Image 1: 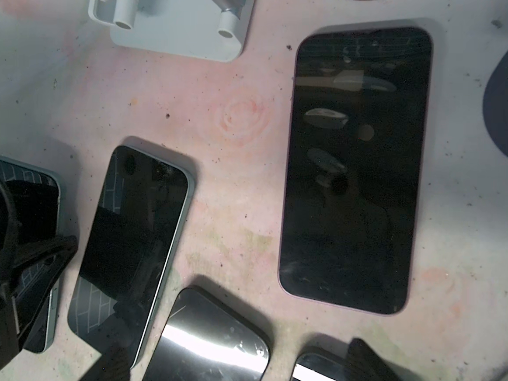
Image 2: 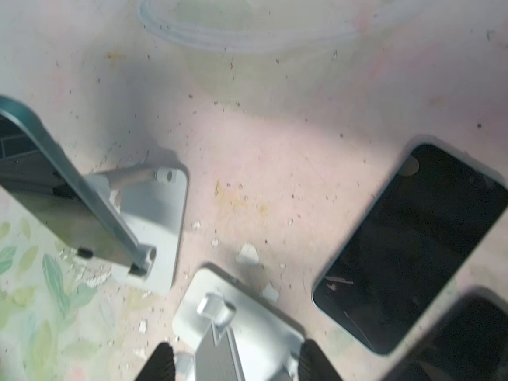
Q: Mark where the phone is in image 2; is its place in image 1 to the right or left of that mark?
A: Left.
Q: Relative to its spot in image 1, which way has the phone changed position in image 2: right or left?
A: Right.
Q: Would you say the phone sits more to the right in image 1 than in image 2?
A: No.
